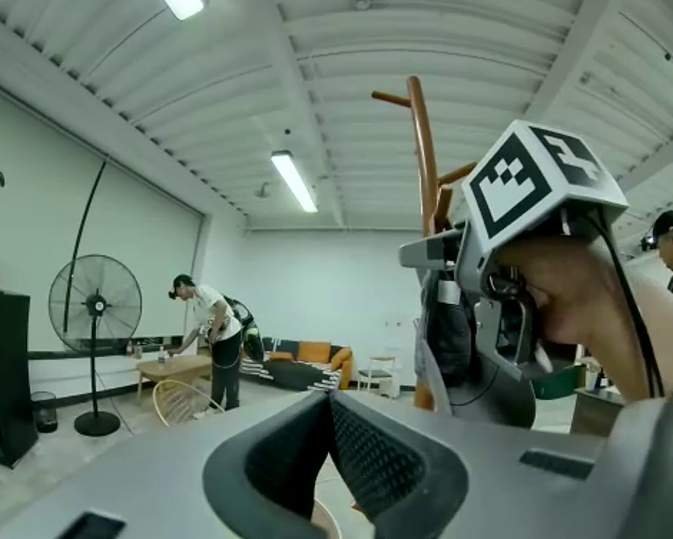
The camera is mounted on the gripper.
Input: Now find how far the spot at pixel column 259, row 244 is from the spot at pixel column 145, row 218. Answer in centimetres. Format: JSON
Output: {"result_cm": 247.3}
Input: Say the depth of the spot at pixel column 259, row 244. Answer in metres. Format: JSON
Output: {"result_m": 4.785}
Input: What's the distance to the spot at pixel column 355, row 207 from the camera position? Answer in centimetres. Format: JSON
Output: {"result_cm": 410.8}
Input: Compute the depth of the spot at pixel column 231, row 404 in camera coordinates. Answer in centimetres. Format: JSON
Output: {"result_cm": 221.1}
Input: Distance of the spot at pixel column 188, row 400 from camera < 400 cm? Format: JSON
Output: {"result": true}
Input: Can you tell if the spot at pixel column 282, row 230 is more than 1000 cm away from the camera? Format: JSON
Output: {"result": false}
